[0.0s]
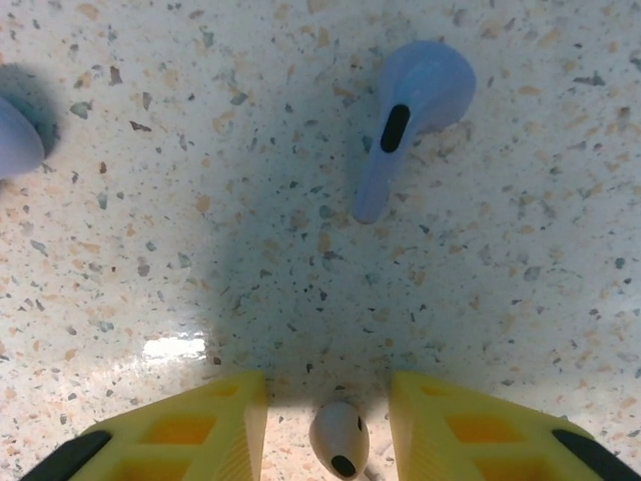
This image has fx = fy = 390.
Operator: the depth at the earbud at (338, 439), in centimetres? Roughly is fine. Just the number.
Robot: 9
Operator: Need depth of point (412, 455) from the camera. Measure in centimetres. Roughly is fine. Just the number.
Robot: 7
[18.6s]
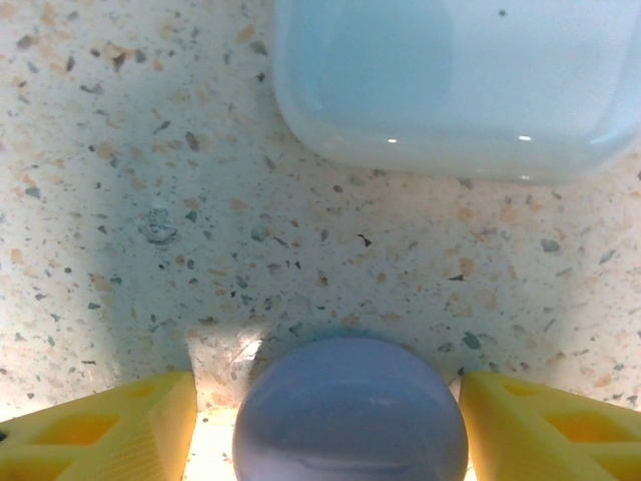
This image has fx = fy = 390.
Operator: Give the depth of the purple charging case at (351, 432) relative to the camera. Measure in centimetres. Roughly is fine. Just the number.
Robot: 7
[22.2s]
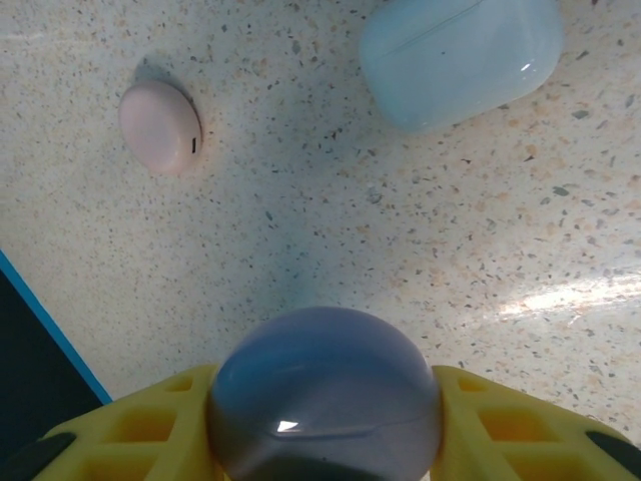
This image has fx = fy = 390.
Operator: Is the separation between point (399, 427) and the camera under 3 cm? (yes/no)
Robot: no
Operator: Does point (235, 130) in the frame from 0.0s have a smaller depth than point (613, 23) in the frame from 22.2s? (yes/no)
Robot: yes
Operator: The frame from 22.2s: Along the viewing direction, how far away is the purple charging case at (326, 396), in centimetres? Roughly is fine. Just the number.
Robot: 7
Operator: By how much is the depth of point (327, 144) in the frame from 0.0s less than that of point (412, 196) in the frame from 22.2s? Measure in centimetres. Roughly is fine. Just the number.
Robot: 9
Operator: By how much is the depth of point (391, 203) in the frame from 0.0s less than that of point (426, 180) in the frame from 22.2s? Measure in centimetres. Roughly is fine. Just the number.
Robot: 8
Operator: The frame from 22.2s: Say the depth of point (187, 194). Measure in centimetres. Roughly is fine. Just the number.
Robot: 24
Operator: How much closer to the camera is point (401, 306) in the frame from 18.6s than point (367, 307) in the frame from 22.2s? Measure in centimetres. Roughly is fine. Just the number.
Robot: 12
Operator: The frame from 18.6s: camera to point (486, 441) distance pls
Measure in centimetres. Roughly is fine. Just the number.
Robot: 8
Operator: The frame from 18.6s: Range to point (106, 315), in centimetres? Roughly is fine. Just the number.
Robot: 9
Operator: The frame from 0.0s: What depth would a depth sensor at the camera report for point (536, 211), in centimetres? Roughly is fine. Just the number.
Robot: 8
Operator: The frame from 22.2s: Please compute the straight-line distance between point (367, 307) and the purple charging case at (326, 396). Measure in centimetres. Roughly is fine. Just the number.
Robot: 14
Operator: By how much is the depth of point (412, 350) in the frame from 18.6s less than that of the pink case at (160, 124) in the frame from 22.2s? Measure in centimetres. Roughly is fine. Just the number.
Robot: 11
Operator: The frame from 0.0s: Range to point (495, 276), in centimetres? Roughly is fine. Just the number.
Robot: 8
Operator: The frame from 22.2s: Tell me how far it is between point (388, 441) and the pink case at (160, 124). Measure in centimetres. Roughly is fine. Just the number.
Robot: 19
